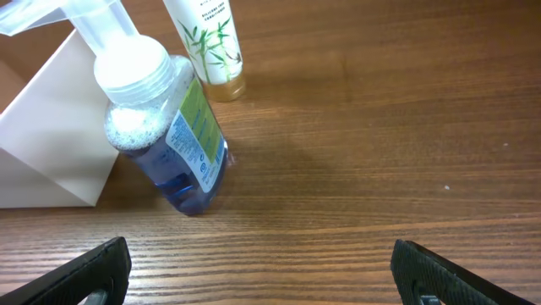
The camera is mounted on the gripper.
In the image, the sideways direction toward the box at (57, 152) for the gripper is left.
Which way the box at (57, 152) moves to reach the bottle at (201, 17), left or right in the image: right.
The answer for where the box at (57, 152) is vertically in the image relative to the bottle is down.
